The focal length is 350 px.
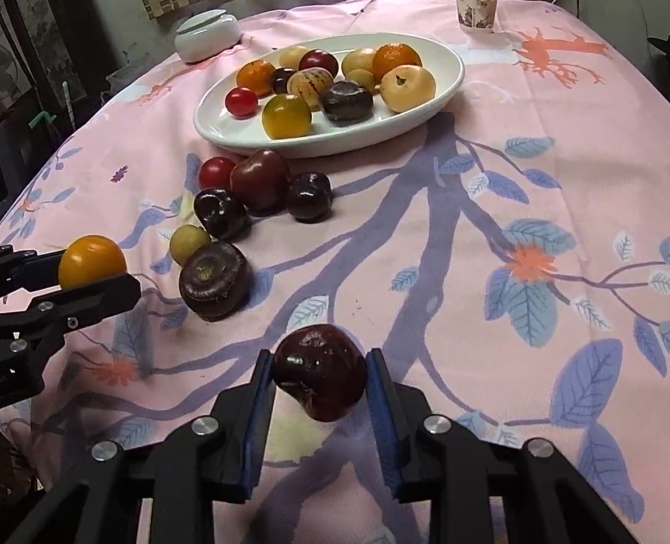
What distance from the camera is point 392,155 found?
9.27 inches

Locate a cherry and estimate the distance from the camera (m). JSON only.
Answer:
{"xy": [321, 377], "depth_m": 0.102}

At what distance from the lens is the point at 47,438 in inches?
5.04

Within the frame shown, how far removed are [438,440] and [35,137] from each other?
7.200 feet

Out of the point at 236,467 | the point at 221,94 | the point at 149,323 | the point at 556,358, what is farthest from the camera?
the point at 221,94

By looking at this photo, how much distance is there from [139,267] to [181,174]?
0.105m

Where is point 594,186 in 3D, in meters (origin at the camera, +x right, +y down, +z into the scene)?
(0.171, -0.056, 0.177)

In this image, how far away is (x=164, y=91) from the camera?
48.0 cm

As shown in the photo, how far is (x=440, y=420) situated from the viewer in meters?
0.076

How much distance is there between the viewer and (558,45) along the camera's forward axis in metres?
0.314

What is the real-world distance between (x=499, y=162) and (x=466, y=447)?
0.655 ft

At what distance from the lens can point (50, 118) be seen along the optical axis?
1.263m

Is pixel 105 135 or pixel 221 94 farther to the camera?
pixel 105 135

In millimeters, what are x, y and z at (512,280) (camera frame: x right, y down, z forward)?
(87, 4, 156)

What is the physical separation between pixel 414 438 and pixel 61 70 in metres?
2.061

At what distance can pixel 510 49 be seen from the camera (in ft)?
1.062

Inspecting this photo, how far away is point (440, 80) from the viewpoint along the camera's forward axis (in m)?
0.272

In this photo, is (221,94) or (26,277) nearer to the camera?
(26,277)
